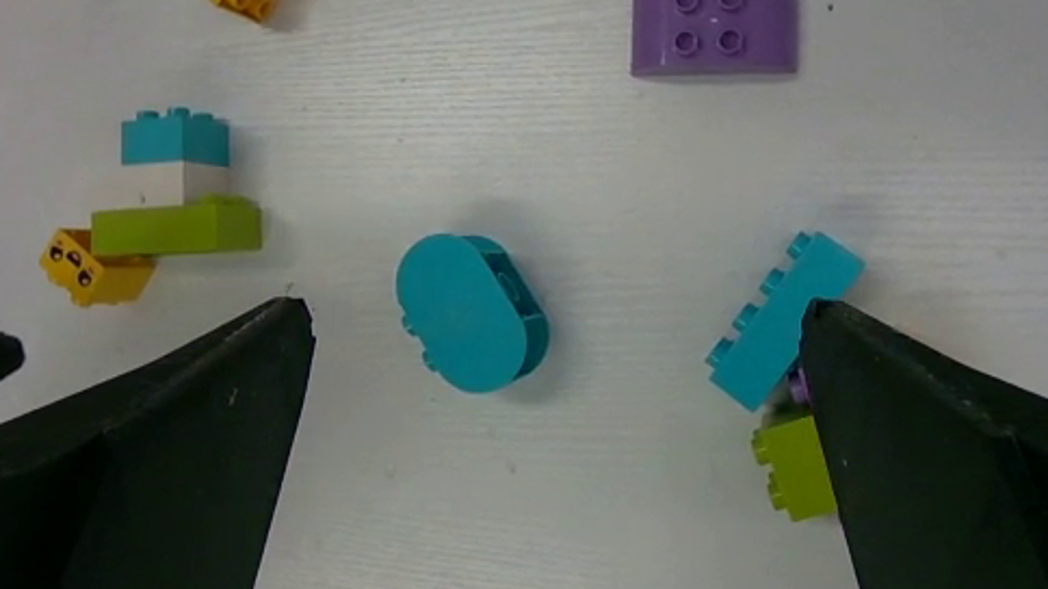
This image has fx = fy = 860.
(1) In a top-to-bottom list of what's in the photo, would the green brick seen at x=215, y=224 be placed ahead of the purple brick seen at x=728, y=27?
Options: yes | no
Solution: no
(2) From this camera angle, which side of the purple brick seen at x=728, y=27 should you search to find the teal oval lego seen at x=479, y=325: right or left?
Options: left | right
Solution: left
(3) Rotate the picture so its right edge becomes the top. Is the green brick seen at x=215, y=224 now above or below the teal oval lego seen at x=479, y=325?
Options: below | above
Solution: below
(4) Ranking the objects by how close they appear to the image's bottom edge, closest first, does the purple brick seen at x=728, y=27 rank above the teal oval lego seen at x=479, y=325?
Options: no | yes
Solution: no
